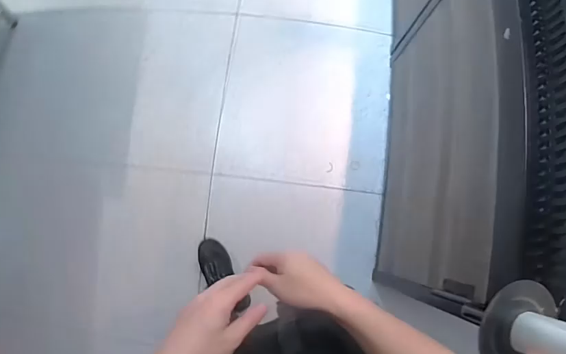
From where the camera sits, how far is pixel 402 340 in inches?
15.30

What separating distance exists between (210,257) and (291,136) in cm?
47.5

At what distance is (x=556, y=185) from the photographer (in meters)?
0.53

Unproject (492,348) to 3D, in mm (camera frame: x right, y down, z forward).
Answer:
(237, 187, 403)

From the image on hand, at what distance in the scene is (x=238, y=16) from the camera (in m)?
1.44

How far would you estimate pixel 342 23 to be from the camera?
1454 mm

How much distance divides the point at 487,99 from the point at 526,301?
420 millimetres

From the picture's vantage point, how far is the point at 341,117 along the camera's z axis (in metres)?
1.43

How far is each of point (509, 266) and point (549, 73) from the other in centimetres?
32.0

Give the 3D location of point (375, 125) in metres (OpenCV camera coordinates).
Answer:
(0.317, -0.181, 1.420)

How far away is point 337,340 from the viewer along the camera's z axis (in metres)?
0.45

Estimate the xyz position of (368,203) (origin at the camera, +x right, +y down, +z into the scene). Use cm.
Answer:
(28.3, 8.6, 137.7)

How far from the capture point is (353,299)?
0.44 meters

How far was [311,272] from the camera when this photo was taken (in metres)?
0.47

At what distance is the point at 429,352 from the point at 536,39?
21.38 inches

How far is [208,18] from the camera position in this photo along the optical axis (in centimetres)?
144.3
